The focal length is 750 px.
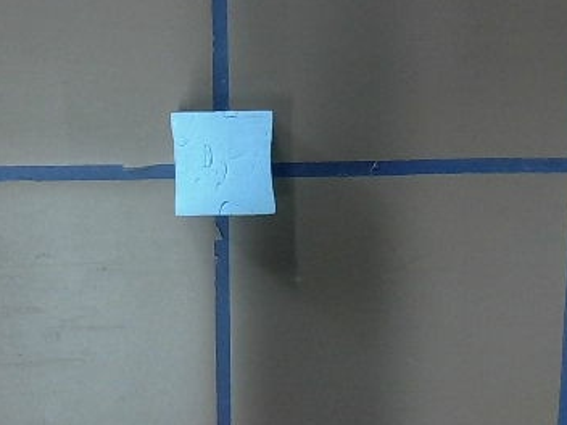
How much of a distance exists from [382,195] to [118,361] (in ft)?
0.70

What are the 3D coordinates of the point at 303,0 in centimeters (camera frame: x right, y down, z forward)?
(1.2, -13.2, 47.3)

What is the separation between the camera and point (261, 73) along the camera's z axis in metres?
0.48

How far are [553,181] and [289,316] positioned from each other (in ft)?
0.65

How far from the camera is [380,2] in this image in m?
0.48

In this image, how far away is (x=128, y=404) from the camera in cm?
52.3

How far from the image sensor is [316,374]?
530mm

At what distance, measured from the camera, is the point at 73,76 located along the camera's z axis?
472mm

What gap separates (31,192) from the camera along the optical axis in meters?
0.48

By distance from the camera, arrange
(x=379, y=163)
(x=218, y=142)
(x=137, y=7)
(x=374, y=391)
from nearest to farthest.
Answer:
(x=218, y=142) < (x=137, y=7) < (x=379, y=163) < (x=374, y=391)

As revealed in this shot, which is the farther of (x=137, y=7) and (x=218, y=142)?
(x=137, y=7)

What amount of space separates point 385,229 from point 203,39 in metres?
0.17

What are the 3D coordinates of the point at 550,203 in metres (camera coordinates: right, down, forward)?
(0.178, -0.006, 0.516)

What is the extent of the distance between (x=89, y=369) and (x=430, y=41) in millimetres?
316

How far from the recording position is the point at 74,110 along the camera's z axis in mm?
477

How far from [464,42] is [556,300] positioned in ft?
0.62

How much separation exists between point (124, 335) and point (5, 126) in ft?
0.53

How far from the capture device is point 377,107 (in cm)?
49.2

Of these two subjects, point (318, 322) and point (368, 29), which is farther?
point (318, 322)

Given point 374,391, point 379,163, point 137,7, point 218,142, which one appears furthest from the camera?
point 374,391

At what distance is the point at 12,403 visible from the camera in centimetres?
51.6

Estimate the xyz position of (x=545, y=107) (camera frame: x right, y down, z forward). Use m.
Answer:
(0.169, -0.068, 0.501)

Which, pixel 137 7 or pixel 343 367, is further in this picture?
pixel 343 367
